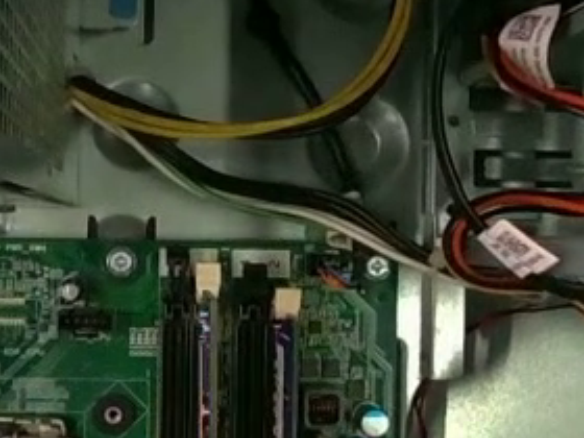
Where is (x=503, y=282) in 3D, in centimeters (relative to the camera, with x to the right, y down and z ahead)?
(5.4, 1.7, 22.5)

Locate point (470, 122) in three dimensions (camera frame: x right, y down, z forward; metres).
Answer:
(0.051, -0.028, 0.252)

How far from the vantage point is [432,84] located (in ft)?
0.61

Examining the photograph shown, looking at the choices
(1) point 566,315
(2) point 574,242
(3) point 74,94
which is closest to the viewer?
(2) point 574,242

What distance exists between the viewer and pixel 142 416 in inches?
9.02

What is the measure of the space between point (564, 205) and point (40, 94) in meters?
0.12

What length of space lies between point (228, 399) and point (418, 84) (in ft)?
0.35

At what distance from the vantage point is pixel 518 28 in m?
0.19

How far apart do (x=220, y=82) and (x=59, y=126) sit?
60 millimetres

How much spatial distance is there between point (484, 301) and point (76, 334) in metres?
0.12

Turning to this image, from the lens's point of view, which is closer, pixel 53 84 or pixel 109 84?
pixel 53 84

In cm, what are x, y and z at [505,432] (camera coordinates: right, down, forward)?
(6.4, 6.5, 26.2)

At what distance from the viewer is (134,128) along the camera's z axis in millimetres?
213

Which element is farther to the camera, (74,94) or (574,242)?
(74,94)

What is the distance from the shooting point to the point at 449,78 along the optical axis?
250 mm

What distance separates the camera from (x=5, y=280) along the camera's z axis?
22.4 cm

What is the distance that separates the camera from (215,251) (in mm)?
232

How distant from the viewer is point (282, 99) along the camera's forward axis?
247mm

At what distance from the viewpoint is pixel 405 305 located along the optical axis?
24.8cm

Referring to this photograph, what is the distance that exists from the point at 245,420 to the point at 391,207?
76mm

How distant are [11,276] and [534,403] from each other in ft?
0.53

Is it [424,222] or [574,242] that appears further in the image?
[424,222]

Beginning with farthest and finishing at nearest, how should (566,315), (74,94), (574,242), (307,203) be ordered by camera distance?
(566,315) → (307,203) → (74,94) → (574,242)
